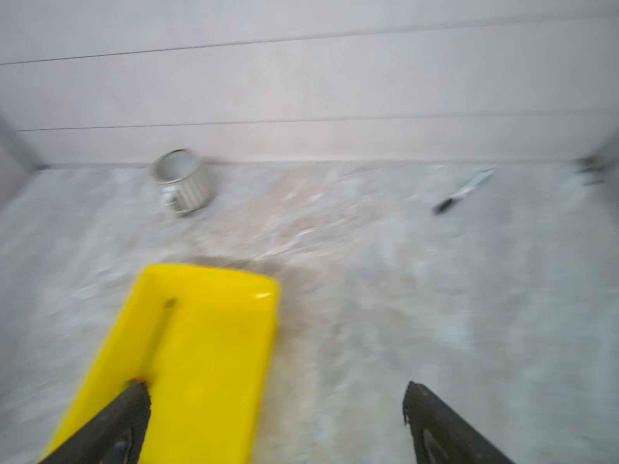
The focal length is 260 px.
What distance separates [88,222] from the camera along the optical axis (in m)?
0.464

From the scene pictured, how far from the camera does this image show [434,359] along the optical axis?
0.310 meters

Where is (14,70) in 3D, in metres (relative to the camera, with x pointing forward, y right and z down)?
(0.437, -0.556, -0.287)

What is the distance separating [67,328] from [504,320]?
58.7 centimetres

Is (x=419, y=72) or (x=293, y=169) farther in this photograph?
(x=293, y=169)

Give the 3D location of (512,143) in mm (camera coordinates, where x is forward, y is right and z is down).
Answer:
(517, 356, -146)

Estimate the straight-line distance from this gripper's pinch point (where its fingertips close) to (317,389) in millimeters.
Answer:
231

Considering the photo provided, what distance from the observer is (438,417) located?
7.8 cm

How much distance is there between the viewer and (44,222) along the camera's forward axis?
472 mm

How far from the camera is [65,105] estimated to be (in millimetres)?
478

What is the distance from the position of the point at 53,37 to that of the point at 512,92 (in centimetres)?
75.7

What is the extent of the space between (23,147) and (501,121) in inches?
39.30

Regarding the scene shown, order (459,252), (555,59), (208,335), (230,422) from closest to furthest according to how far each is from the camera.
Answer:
(230,422) < (208,335) < (459,252) < (555,59)

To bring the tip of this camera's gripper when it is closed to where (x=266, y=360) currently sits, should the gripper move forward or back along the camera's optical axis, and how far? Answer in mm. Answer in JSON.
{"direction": "forward", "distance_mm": 210}

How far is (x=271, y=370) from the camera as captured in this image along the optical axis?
0.995 ft

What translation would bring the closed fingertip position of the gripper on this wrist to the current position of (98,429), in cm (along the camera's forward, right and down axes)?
(-3.2, -4.2, -0.6)

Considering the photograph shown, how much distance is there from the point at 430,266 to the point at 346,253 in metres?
0.114

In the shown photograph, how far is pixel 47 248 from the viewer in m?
0.432

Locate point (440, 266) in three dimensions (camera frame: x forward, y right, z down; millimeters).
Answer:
(380, 177, 46)

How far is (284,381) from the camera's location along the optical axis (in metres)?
0.297

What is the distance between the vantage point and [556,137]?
51.0 centimetres

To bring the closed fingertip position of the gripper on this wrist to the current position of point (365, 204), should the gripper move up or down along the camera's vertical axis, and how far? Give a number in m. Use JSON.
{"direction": "up", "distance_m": 0.095}

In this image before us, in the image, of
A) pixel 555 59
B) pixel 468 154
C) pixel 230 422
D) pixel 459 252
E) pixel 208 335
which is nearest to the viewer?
pixel 230 422

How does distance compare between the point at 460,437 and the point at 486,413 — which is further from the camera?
the point at 486,413

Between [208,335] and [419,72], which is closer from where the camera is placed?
[208,335]

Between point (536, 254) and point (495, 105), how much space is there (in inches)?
9.28

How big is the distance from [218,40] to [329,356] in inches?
18.21
